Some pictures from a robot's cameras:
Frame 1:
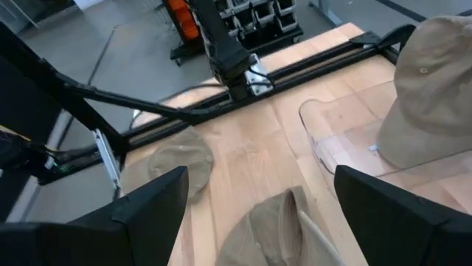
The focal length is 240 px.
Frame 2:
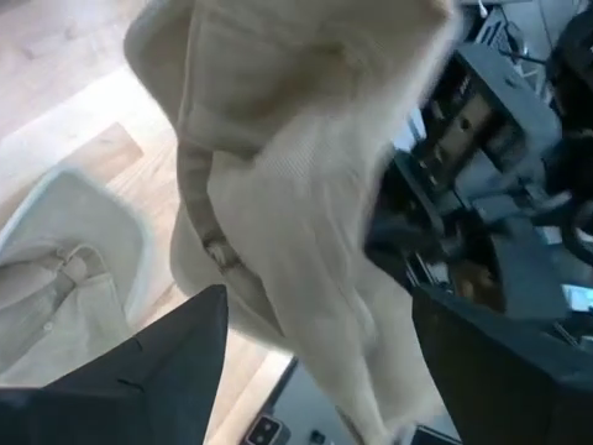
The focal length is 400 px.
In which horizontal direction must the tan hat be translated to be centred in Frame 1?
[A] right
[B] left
[B]
